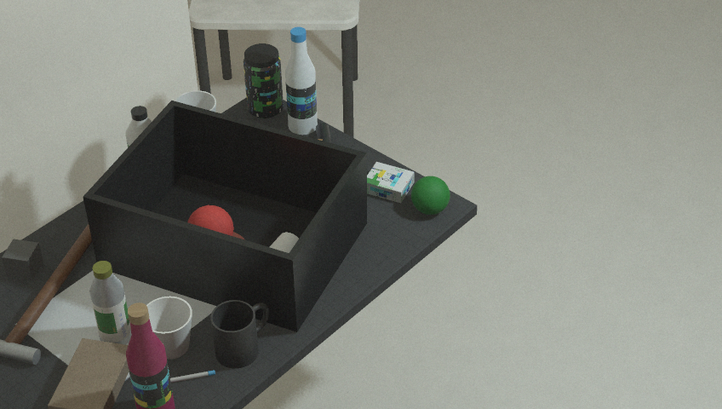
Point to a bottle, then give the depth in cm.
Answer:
(300,86), 242.6 cm

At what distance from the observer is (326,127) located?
8.138 ft

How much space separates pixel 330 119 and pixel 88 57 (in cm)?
113.2

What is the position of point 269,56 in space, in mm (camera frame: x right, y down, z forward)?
(-184, -297, 2467)

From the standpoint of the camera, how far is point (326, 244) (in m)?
2.116

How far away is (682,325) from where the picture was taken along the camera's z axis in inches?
115.39

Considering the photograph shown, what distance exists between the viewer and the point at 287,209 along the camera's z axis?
2327mm

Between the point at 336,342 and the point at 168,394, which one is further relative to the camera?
the point at 336,342

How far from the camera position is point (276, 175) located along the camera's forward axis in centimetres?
230.0

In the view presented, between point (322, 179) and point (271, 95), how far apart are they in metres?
0.326

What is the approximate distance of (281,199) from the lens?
233.7cm

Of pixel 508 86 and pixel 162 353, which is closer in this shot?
pixel 162 353

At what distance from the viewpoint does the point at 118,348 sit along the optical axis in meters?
2.028

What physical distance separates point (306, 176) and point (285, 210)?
9.2 centimetres

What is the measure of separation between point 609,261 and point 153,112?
1197 mm

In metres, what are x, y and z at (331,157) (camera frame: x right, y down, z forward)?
(-0.053, -0.085, 2.211)

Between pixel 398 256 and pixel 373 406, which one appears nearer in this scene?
pixel 398 256

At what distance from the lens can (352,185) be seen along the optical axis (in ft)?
7.100
